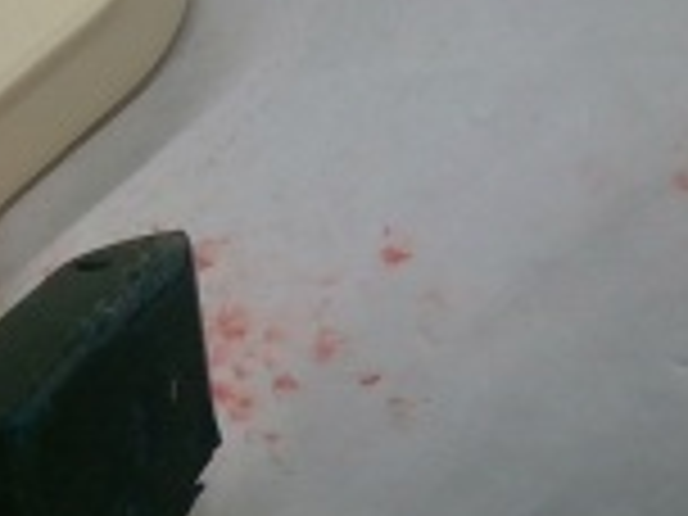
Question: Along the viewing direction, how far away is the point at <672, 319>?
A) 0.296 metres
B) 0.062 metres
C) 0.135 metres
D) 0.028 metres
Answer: C

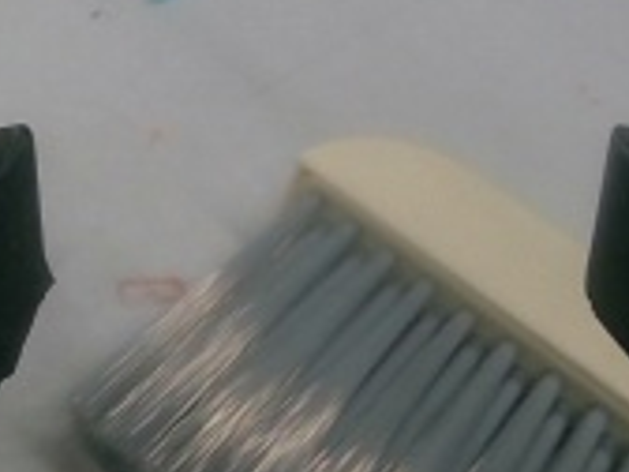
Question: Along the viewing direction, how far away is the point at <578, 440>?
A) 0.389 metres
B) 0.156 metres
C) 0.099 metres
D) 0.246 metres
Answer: B

